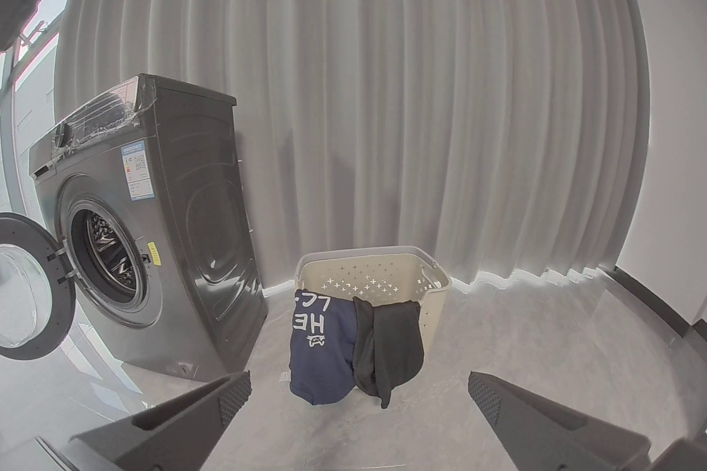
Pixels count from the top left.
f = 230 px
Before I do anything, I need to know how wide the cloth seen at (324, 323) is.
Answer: 13.8 centimeters
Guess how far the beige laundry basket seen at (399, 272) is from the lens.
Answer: 76.9 centimeters
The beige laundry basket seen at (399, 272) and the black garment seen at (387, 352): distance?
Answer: 31.8 centimeters
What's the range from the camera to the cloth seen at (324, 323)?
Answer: 45.7 centimeters
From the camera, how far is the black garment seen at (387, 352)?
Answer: 50.7 centimeters
